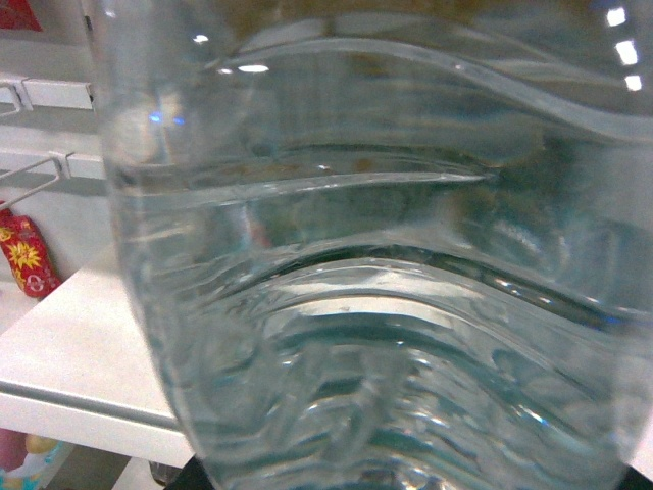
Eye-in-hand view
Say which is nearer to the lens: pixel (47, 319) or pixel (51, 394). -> pixel (51, 394)
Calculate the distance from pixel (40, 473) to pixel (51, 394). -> 245 millimetres
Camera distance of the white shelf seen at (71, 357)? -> 324 millimetres
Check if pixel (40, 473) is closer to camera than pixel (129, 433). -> no
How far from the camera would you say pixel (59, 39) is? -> 496 millimetres
